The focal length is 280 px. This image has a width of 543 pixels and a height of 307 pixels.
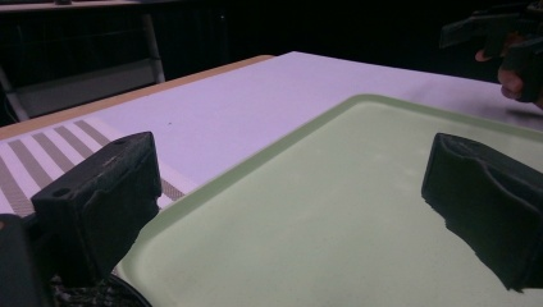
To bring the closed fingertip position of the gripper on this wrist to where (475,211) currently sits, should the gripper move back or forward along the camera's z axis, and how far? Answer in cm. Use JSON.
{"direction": "back", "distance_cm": 4.4}

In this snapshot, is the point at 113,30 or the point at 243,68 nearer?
the point at 243,68

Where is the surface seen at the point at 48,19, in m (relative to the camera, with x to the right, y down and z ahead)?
(-0.833, -0.500, 1.028)

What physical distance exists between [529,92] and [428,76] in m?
0.227

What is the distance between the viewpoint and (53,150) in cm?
30.4

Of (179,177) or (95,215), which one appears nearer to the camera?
(95,215)

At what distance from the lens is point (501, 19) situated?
1.053 feet

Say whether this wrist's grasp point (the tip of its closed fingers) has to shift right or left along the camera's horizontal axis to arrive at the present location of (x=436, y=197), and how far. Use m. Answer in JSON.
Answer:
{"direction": "right", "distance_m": 0.038}

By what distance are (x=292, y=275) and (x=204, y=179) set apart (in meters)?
0.126

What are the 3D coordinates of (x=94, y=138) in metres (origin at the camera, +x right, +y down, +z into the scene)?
(-0.209, -0.018, 0.325)

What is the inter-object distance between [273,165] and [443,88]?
0.372 m

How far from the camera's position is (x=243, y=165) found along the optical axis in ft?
0.832

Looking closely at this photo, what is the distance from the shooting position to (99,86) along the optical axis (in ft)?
5.341

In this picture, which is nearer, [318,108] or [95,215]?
[95,215]

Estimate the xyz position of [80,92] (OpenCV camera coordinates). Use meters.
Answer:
(-1.076, -0.343, 1.549)

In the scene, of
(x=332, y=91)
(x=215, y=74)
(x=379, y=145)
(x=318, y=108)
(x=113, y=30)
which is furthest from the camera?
(x=113, y=30)

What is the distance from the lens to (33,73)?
1.398 m

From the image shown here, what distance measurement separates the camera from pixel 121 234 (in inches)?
2.81

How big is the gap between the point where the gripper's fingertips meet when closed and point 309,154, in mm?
178

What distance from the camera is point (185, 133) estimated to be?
335mm

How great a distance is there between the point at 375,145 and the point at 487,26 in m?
0.204

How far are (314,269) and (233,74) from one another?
0.447 metres

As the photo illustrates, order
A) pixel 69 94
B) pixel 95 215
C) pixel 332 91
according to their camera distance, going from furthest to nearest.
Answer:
pixel 69 94 → pixel 332 91 → pixel 95 215

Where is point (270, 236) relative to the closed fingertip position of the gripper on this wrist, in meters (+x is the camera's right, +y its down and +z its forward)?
(-0.010, 0.056, 0.085)

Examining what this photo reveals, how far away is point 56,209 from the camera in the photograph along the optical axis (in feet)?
0.187

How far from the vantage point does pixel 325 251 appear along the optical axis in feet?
0.608

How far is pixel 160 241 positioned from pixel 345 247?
0.126 m
